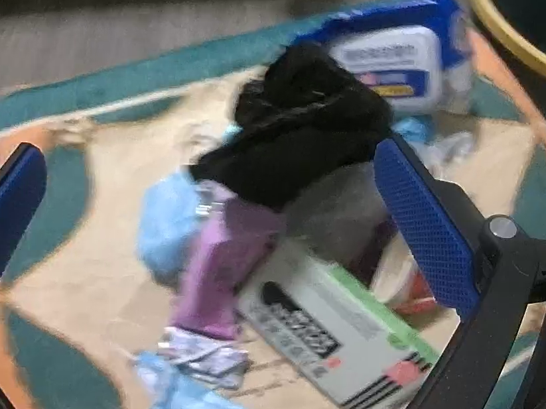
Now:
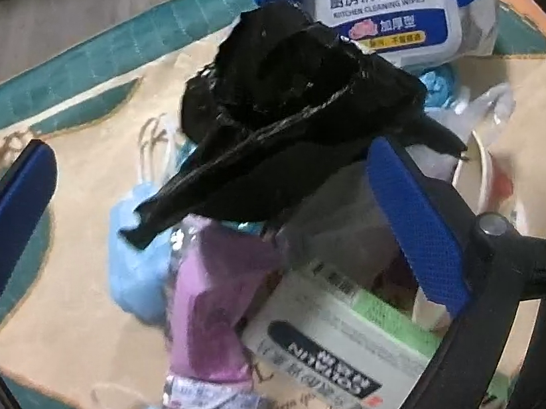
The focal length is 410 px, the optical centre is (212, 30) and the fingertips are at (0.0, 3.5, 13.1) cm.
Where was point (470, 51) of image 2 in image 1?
[444, 107]
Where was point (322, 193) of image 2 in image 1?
[317, 188]
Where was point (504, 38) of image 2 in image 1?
[481, 103]
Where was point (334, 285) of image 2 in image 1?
[316, 254]
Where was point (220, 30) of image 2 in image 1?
[256, 66]
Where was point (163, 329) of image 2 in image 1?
[173, 287]
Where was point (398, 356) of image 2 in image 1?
[357, 316]
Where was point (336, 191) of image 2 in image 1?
[327, 187]
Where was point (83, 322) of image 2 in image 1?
[103, 277]
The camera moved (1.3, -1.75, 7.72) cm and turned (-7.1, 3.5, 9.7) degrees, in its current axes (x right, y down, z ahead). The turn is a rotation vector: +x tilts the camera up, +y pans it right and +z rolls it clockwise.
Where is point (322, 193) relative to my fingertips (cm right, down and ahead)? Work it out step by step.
In image 1: (317, 188)
Lens distortion: noticeable, but triangulation still works here
Corrected for the turn = (317, 188) rotated by (7.1, -3.5, -9.7) degrees = (307, 114)
Disparity in y = 114 - 193 = -79 px
Pixels from centre = 114 - 30 = 84 px
Depth = (focal length * move down - pixels from centre * move ahead) / disparity = (410 * (-1.75) - 84 * 7.72) / (-79) = (-717.5 - 648.48) / (-79) = -1365.98 / (-79) = 17.3 cm
Right of the camera: about 5.1 cm
Down from the camera: about 7.5 cm
Offset = (right, down, depth) - fingertips = (5.1, 7.5, 17.3) - (0.0, 3.5, 13.1) = (5.1, 4.0, 4.2) cm
Would closing now pinch that exact spot? no
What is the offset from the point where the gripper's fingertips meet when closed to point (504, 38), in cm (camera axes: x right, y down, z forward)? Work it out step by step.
In image 1: (481, 103)
Lens distortion: noticeable, but triangulation still works here
Corrected for the turn = (481, 103) rotated by (7.1, -3.5, -9.7) degrees = (449, 8)
Disparity in x = 449 - 504 = -55 px
Pixels from centre = 449 - 212 = 237 px
Depth = (focal length * move right - pixels from centre * move ahead) / disparity = (410 * 1.3 - 237 * 7.72) / (-55) = (533 - 1829.64) / (-55) = -1296.64 / (-55) = 23.6 cm
Right of the camera: about 20.7 cm
Down from the camera: about 0.5 cm
Offset = (right, down, depth) - fingertips = (20.7, 0.5, 23.6) - (0.0, 3.5, 13.1) = (20.7, -3.0, 10.5) cm
Would closing now pinch that exact spot? no
